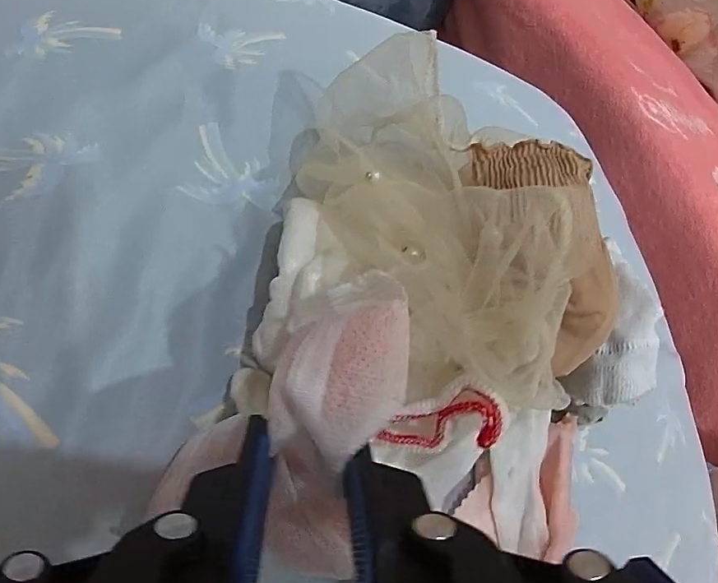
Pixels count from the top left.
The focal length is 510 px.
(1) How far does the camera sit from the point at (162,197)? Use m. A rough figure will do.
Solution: It's roughly 0.18 m from the lens.
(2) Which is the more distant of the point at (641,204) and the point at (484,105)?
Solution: The point at (641,204), by depth.
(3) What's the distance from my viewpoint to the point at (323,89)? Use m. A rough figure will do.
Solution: I'd estimate 0.25 m.
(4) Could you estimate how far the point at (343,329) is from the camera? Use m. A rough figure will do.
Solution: That's 0.12 m.
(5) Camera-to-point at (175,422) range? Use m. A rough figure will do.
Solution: Somewhere near 0.14 m.
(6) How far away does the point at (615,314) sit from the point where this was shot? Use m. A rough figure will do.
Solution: Somewhere near 0.16 m.
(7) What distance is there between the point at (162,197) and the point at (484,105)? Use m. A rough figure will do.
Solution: Just about 0.24 m.
